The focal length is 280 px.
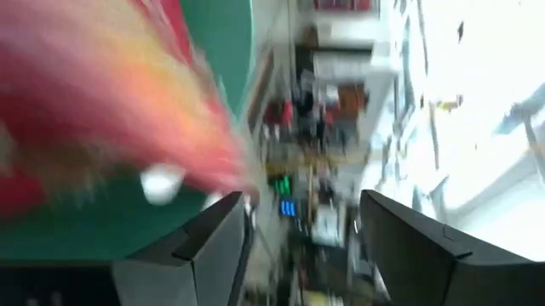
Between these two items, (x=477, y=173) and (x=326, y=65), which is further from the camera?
(x=326, y=65)

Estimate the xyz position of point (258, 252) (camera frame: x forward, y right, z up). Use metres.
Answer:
(3.928, -0.233, -1.371)

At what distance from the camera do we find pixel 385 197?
93 mm

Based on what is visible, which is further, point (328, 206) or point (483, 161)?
point (328, 206)

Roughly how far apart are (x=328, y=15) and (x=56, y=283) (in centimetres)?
525.2

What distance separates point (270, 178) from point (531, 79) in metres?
3.40

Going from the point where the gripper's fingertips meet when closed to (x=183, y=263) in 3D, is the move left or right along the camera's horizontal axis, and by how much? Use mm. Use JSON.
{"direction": "left", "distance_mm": 29}

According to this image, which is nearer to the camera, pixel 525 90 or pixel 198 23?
pixel 198 23

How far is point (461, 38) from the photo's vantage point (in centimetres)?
328.6

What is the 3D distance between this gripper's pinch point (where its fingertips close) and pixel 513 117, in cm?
375.9

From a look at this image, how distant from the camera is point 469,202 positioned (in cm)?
337.3

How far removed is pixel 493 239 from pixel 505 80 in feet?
5.82

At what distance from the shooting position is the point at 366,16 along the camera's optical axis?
453.1cm

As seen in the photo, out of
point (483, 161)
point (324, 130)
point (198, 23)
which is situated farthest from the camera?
point (324, 130)

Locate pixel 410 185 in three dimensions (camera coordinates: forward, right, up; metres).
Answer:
(4.038, 2.001, -0.437)

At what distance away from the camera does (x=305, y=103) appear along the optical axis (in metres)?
4.37

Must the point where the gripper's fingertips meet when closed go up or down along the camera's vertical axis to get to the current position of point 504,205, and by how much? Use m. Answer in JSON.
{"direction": "down", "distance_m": 0.523}

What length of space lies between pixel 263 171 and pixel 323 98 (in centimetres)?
149.6

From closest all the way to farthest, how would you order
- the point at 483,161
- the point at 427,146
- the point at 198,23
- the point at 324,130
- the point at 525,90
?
the point at 198,23, the point at 525,90, the point at 483,161, the point at 427,146, the point at 324,130

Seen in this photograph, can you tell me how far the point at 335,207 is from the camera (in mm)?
4487

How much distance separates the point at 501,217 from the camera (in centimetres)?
302.6

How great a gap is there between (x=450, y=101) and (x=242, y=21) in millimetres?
3989

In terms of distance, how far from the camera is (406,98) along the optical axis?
410.1cm

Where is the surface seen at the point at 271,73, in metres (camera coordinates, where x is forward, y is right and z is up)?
(3.801, -0.049, 1.138)

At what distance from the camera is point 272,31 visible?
3.55 metres

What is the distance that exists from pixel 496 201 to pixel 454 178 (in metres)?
0.53

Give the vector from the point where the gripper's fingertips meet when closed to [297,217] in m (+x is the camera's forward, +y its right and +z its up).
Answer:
(4.439, 0.366, -0.989)
